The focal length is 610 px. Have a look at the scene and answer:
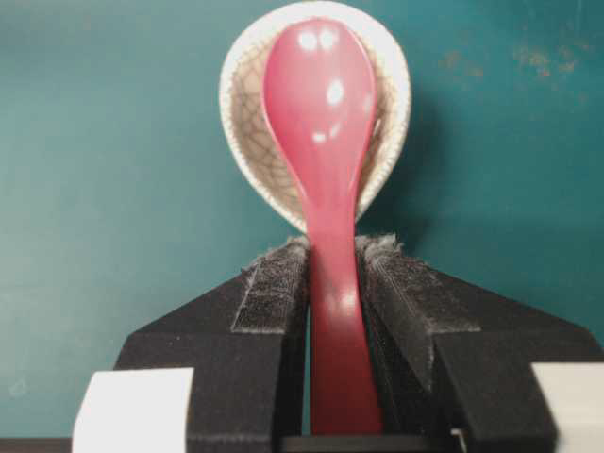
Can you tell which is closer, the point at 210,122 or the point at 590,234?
the point at 590,234

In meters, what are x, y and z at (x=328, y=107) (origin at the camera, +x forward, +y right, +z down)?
(0.197, 0.010, -0.041)

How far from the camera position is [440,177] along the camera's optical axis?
0.221 meters

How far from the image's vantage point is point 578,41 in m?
0.244

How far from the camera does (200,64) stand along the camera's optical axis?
25.1cm

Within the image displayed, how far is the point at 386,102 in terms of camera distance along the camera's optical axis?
205 millimetres

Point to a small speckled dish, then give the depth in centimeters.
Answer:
[242, 105], 20.9 centimeters

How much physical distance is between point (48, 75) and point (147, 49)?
42 millimetres

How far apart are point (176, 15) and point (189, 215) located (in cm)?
10.0

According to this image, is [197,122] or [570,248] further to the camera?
[197,122]

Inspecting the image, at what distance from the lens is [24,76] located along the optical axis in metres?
0.254

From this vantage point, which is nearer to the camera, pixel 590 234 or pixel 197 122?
pixel 590 234

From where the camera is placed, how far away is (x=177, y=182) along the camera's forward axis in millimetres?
227

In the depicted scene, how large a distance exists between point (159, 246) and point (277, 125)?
0.199 feet

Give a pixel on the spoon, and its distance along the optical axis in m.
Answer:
[321, 142], 0.192 m

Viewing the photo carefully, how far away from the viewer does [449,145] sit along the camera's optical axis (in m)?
0.226

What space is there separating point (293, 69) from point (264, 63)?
1.1 cm

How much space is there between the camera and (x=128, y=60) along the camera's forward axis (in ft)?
0.837

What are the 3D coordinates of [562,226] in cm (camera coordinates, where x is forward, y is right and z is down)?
(20.9, 9.0, -0.3)
